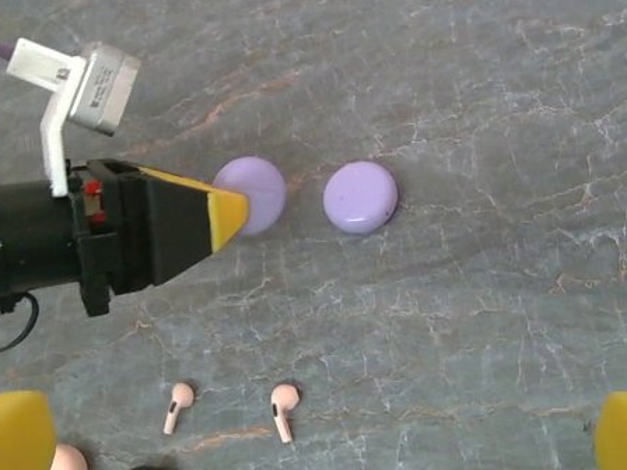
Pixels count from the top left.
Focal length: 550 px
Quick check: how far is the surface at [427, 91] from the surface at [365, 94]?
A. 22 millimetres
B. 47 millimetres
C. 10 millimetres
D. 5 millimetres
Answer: B
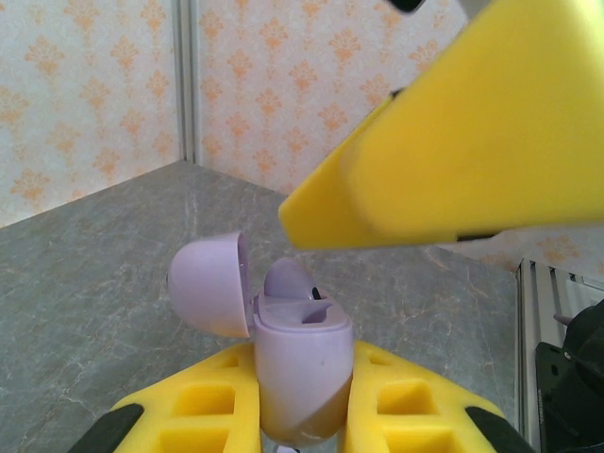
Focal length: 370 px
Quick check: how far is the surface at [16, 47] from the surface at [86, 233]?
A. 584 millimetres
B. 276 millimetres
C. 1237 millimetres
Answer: B
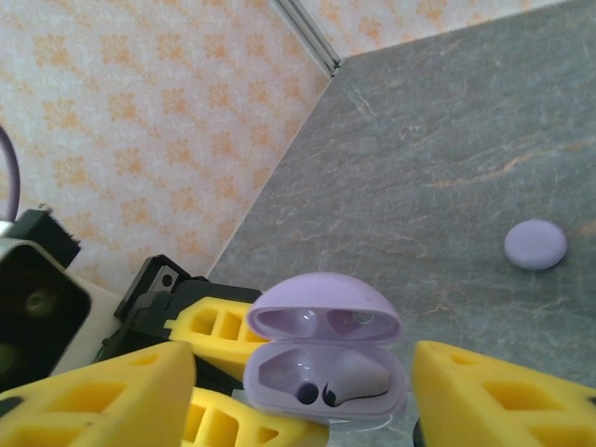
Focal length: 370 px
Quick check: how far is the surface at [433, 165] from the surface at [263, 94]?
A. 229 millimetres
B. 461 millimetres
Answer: B
